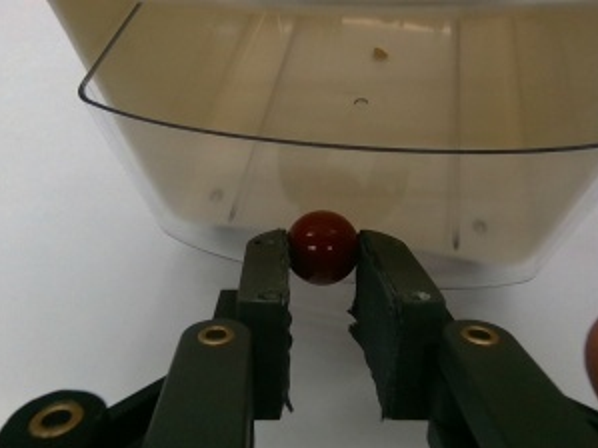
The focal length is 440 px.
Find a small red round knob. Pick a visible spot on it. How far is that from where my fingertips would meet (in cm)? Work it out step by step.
Where the fingertips would meet: at (321, 265), depth ≈ 11.2 cm
Small red round knob: at (321, 245), depth ≈ 9.6 cm
Ahead = object depth - fingertip depth = 9.6 - 11.2 = -1.6 cm
Right of the fingertips ≈ -0.1 cm
Down from the fingertips ≈ -0.5 cm
Straight-line distance = sqrt(ahead^2 + right^2 + down^2) = sqrt((-1.6)^2 + (-0.1)^2 + (-0.5)^2) = 1.7 cm
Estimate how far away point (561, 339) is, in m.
0.139
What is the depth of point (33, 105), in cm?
23.3
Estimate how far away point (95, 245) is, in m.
0.179
